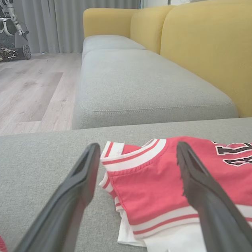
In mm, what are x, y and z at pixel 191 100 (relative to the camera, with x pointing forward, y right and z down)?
(634, 218, -86)

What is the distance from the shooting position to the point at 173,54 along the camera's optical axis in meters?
1.283

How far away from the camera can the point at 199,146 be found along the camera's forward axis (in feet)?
0.809

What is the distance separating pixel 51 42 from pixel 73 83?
1.909 meters

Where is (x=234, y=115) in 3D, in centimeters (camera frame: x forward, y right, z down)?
(66.9, 38.6, -3.6)

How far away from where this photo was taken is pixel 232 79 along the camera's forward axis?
73.4 centimetres

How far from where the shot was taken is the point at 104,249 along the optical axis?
0.607 feet

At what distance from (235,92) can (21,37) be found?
3.136m

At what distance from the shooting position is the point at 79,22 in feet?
10.783

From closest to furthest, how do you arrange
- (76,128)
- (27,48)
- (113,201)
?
(113,201) → (76,128) → (27,48)

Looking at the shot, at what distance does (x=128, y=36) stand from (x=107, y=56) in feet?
5.412

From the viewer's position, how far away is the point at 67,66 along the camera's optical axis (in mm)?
2547

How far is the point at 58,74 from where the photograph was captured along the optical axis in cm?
216.1

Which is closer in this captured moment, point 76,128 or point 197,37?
point 76,128

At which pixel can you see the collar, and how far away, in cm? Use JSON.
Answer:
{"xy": [128, 161], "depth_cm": 21.8}

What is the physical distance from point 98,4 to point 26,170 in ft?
11.692

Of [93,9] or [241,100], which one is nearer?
[241,100]

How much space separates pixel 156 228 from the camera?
18.3 centimetres
